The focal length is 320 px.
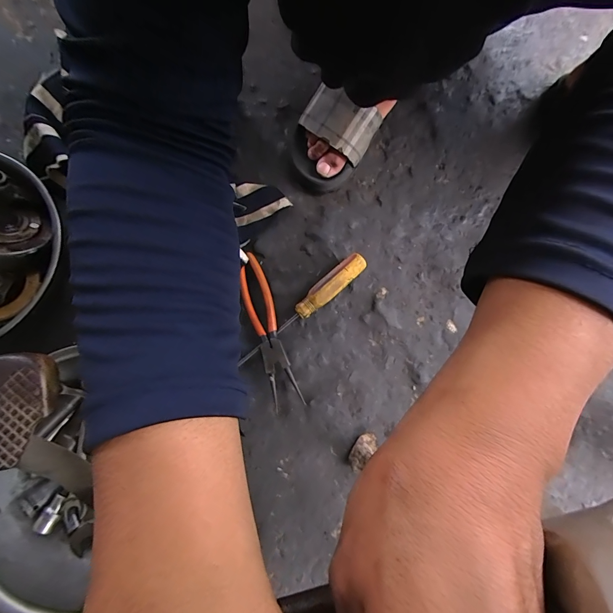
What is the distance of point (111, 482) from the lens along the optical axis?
0.112m

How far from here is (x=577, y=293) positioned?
0.124m

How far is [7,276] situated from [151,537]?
0.434m

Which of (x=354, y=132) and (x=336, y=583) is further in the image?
(x=354, y=132)

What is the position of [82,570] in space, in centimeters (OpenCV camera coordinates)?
(-24.6, 29.0, 35.5)

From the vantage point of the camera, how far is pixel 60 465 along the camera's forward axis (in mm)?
178

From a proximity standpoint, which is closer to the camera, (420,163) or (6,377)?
(6,377)

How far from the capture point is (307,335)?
1.483ft

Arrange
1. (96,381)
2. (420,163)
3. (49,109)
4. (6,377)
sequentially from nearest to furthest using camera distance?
(96,381) < (6,377) < (49,109) < (420,163)

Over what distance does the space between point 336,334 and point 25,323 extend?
1.238 ft

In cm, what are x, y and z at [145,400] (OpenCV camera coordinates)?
(-5.9, 3.4, 11.8)

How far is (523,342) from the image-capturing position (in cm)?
12.1

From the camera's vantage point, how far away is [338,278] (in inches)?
17.11

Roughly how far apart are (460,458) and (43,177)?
21.12 inches

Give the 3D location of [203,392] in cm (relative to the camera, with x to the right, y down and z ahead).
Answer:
(-4.2, 3.5, 13.1)

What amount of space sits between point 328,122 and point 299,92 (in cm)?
11.8

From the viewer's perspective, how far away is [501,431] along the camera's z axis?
114mm

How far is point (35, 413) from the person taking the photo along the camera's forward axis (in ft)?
0.483

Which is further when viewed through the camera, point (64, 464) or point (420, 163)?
point (420, 163)

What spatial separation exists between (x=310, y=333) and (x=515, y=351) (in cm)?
34.1

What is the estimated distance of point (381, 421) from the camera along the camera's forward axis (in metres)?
0.437

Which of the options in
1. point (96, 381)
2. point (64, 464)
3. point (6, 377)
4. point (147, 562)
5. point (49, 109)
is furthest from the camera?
point (49, 109)

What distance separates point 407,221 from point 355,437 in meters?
0.316
